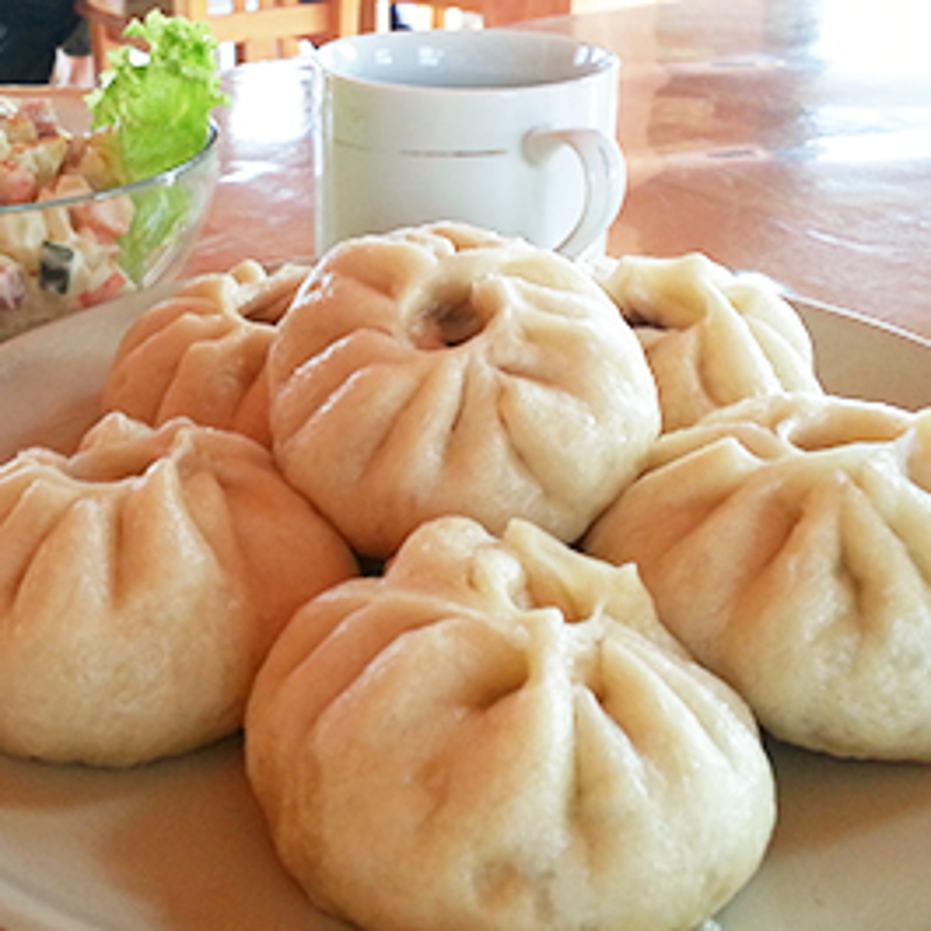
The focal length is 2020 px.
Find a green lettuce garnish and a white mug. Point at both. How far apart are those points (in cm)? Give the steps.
Green lettuce garnish: at (159, 96), depth: about 53.8 cm
White mug: at (470, 138), depth: about 49.9 cm
Offset across the image: about 8.3 cm
Depth offset = 53.8 - 49.9 = 3.9 cm
Total distance = sqrt(offset across the image^2 + depth offset^2) = sqrt(8.3^2 + 3.9^2) = 9.2 cm
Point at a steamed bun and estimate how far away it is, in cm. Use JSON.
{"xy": [848, 575], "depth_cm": 38.5}
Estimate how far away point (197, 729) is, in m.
0.378
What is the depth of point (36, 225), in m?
0.506
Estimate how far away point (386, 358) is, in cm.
40.1
